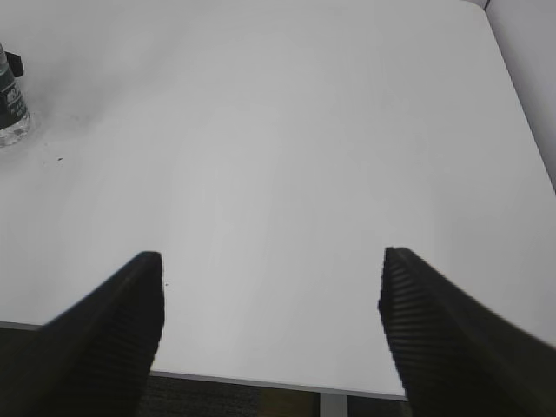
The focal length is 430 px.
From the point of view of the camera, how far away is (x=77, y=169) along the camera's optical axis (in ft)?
1.370

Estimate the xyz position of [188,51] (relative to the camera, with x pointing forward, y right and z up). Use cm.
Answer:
(53.7, -11.4, 17.7)

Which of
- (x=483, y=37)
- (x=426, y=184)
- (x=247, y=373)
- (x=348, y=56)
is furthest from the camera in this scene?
(x=483, y=37)

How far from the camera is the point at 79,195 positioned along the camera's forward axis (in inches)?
15.79

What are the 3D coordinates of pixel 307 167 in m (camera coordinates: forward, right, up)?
(0.444, 0.028, 0.027)

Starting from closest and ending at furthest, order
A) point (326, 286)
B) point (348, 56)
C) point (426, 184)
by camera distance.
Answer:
point (326, 286) < point (426, 184) < point (348, 56)

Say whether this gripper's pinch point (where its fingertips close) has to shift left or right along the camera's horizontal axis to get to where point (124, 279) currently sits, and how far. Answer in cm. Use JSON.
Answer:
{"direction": "left", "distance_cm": 3.4}

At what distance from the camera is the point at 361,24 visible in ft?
1.978

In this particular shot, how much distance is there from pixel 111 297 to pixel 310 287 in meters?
0.288

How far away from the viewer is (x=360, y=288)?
36.9cm

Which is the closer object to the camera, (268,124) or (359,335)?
(359,335)

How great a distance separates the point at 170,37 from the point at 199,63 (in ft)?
0.207

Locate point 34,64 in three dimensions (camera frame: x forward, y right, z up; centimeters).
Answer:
(49.9, -28.5, 14.9)

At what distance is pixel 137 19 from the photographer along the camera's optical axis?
56.7 centimetres

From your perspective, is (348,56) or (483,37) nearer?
(348,56)

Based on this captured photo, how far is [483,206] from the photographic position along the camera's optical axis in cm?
43.3

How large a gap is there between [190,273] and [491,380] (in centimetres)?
32.0

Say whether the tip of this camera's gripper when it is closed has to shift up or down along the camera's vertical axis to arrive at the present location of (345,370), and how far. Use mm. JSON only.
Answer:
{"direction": "down", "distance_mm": 111}

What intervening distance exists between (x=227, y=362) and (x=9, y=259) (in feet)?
0.663

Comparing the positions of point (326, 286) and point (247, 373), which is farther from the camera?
point (326, 286)

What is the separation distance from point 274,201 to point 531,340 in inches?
13.52

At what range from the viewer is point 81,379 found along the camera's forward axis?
0.072m

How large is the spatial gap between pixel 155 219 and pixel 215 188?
0.209 ft

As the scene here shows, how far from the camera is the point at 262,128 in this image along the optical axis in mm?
472

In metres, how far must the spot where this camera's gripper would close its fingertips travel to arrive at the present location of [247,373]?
0.231

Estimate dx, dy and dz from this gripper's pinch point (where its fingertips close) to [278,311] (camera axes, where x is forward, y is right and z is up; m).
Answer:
(0.230, 0.000, -0.072)

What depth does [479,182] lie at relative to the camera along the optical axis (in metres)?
0.450
